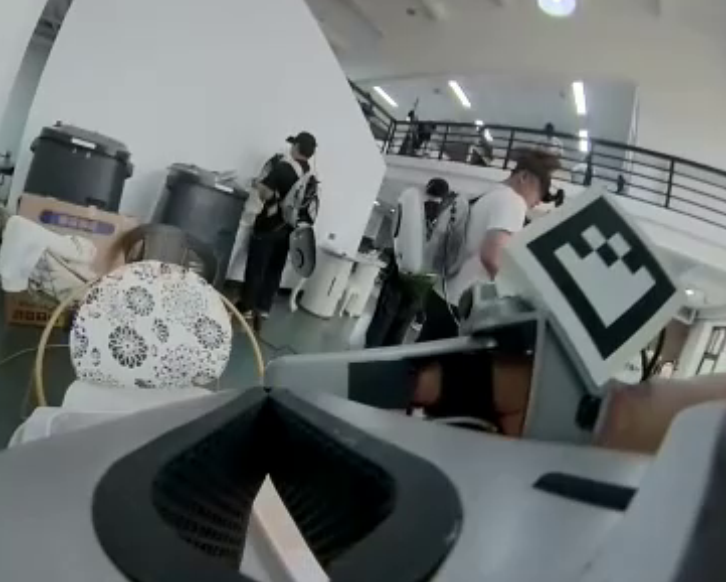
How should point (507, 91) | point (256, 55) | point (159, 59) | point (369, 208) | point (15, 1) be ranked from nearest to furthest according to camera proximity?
1. point (15, 1)
2. point (159, 59)
3. point (256, 55)
4. point (369, 208)
5. point (507, 91)

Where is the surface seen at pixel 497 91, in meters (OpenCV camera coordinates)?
(2.997, -3.830, 5.558)

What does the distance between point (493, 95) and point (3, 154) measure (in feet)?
26.353

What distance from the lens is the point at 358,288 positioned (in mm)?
3915

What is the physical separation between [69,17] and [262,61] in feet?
5.435

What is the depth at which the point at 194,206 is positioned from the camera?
1.592 meters

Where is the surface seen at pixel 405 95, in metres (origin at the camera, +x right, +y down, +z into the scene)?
(1.191, -4.284, 6.235)

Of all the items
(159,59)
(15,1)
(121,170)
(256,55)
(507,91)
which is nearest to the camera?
(15,1)

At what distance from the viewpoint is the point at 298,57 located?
7.892 ft

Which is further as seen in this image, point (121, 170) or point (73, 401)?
point (121, 170)

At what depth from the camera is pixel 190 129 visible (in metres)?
1.903

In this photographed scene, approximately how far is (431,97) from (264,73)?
5.229m

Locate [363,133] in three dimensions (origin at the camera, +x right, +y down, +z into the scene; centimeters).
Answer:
(8.4, -188.6, 347.6)

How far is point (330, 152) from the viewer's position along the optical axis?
3.168m

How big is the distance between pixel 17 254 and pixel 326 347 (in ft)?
7.963

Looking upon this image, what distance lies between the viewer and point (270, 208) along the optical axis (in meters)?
2.306

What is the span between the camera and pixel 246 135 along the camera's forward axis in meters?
2.315

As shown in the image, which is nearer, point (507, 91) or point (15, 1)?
point (15, 1)

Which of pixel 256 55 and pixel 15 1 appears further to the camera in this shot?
pixel 256 55

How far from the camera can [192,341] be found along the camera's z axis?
0.674m

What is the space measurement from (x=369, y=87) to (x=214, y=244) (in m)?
6.140

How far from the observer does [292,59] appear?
2.365m

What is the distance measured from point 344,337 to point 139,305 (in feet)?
8.589
